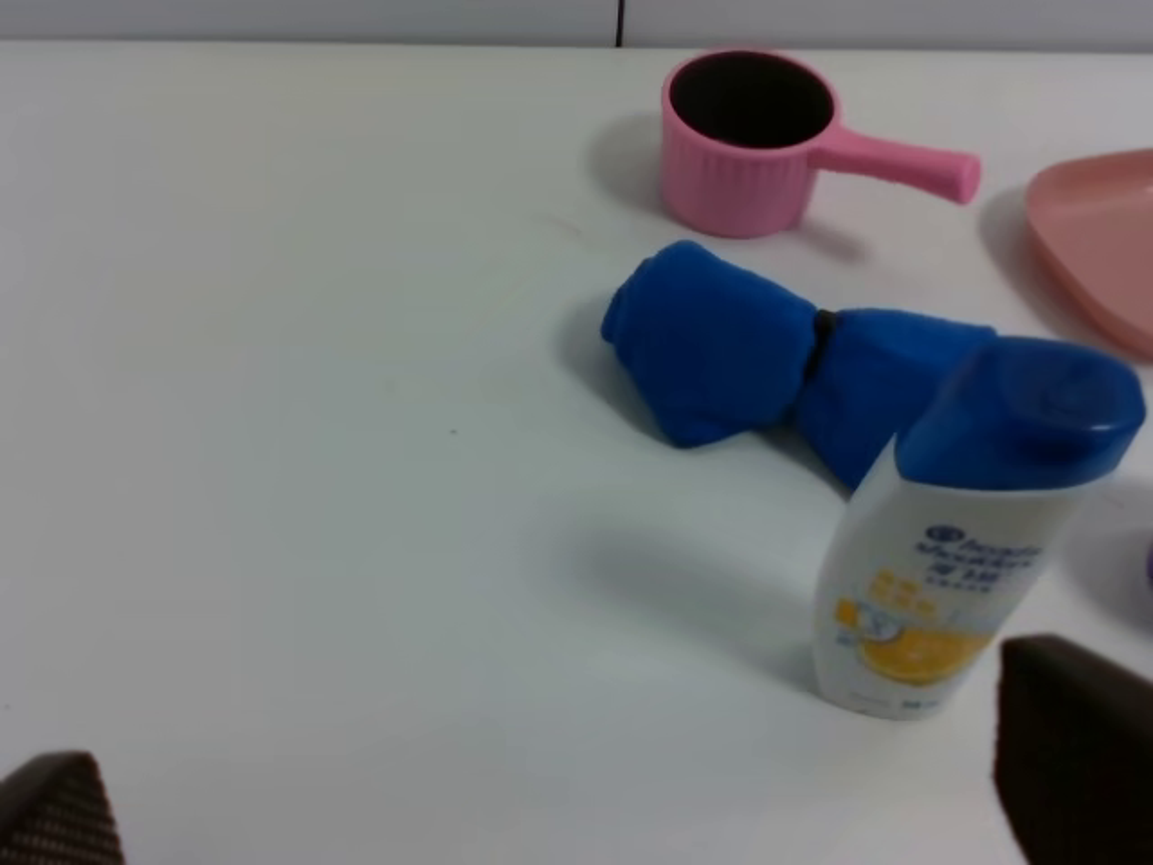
Q: Measure the width of the white bottle at (932,582) from the image.
(a) 106mm (b) 204mm (c) 55mm
A: (c) 55mm
Q: What's the z-distance of the white bottle at (932,582) from the camera?
(a) 601mm (b) 317mm
A: (b) 317mm
